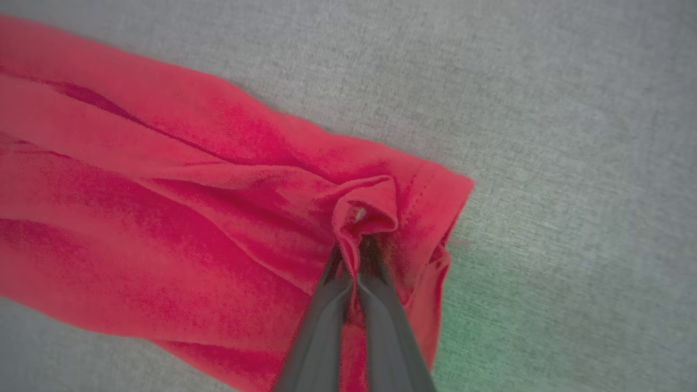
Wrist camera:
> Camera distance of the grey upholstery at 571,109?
Approximately 4.4 inches.
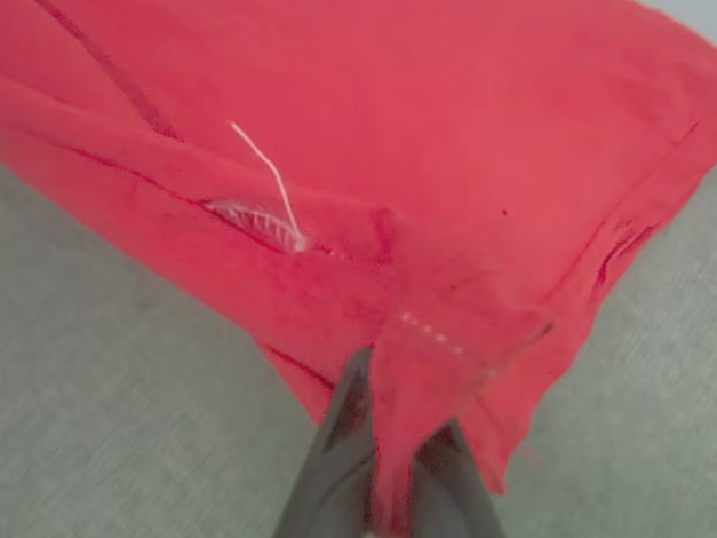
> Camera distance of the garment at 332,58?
Approximately 8.5 inches.
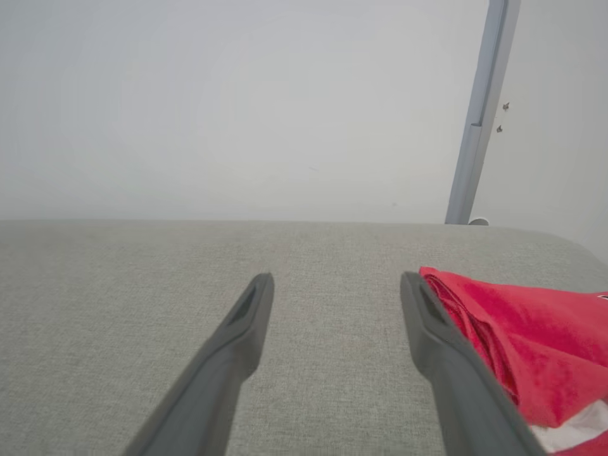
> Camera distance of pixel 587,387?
Approximately 6.2 inches.
